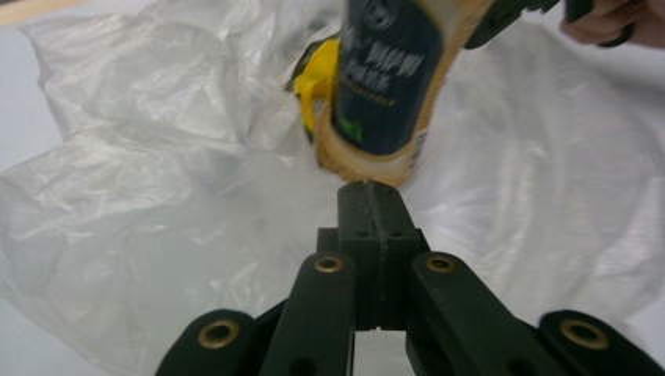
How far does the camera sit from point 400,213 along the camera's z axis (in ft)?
0.299

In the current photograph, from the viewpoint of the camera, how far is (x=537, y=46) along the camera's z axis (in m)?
0.291

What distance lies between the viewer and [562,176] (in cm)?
22.8

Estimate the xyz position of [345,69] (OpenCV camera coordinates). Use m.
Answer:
(0.006, -0.055, 0.156)

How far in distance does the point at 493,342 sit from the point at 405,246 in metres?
0.031

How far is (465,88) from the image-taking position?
10.44 inches

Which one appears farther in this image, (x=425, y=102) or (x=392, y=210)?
(x=425, y=102)

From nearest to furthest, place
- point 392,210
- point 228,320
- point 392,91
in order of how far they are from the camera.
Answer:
point 228,320 → point 392,210 → point 392,91

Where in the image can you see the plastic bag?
(141, 195)

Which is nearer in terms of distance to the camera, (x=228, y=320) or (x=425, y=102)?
(x=228, y=320)

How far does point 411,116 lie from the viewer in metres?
0.160

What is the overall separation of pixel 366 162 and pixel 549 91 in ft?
0.606

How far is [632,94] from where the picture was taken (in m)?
0.265

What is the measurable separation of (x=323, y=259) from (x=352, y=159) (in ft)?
0.394

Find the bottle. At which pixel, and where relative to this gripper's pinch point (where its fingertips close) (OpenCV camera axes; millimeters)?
[388, 86], offset (14, -51, 33)

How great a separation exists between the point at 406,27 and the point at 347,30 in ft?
0.098

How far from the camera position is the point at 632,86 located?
0.269 meters

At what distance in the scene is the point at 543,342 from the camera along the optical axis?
5.6 centimetres

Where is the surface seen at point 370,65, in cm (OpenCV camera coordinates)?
(1.6, -5.2, 14.3)
